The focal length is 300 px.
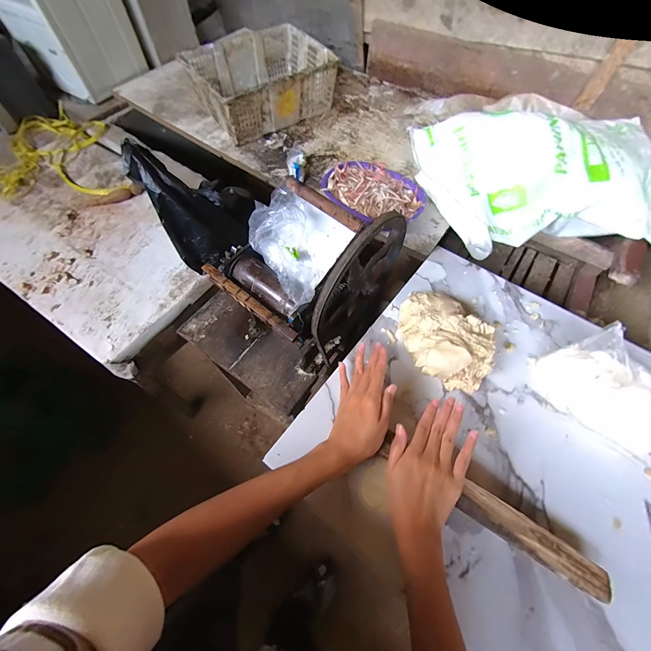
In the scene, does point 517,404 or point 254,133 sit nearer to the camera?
point 517,404

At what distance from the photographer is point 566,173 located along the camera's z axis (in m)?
0.760

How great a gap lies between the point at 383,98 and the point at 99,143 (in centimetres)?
111.4

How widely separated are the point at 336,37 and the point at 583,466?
1.716 metres

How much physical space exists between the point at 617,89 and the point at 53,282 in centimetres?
182.8

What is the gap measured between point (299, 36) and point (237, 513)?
153.8 cm

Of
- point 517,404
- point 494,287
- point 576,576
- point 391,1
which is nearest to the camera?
point 576,576

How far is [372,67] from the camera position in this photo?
130.5 centimetres

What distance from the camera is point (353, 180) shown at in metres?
0.892

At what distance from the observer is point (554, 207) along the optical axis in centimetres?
78.7

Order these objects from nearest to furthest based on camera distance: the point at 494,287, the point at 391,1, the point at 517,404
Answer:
the point at 517,404 → the point at 494,287 → the point at 391,1

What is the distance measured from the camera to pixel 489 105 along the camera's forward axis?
3.782 feet

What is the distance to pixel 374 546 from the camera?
0.356 m

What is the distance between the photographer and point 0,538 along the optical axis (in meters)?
1.057

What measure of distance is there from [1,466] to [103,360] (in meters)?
0.803

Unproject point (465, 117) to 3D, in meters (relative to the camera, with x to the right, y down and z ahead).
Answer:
(0.396, -0.589, 0.857)

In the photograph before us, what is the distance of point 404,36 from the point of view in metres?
1.186

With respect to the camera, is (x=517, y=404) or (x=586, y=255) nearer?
(x=517, y=404)

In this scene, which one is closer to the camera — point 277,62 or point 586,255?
point 586,255

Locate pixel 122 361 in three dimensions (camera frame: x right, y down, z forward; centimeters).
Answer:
(-50.2, 8.8, 74.9)

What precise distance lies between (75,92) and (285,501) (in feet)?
5.395

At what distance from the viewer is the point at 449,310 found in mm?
463

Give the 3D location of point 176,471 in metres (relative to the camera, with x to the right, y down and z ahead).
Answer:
(-0.596, 0.582, 1.210)
